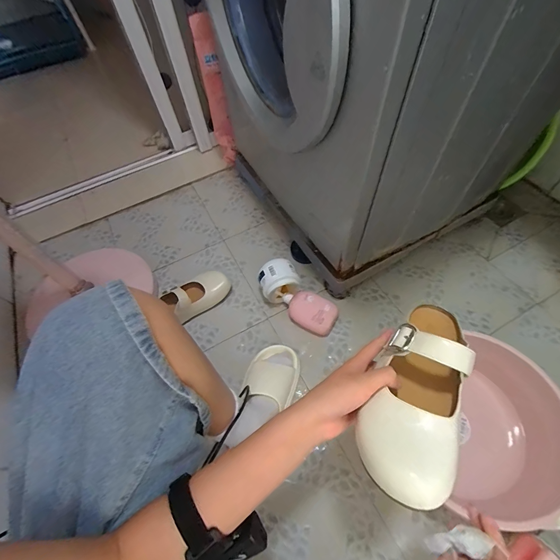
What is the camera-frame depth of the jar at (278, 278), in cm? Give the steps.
Edge pixels: (262, 294), (293, 264)
Actual span parallel to the image plane: about 11.1 cm
Span in pixels = sqrt((293 - 262)^2 + (294 - 264)^2) = 43 px
Focal length: about 310 px
Depth = focal length * actual span / span in pixels = 310 * 11.1 / 43 = 80.0 cm
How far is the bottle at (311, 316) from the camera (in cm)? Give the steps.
Edge pixels: (276, 292), (336, 321)
Actual span parallel to the image plane: about 16.9 cm
Span in pixels = sqrt((336 - 276)^2 + (321 - 292)^2) = 67 px
Depth = focal length * actual span / span in pixels = 310 * 16.9 / 67 = 78.2 cm
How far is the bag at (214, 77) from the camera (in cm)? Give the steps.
Edge pixels: (197, 8), (232, 164)
Actual span parallel to the image plane: about 49.1 cm
Span in pixels = sqrt((232 - 197)^2 + (164 - 8)^2) = 160 px
Depth = focal length * actual span / span in pixels = 310 * 49.1 / 160 = 95.1 cm
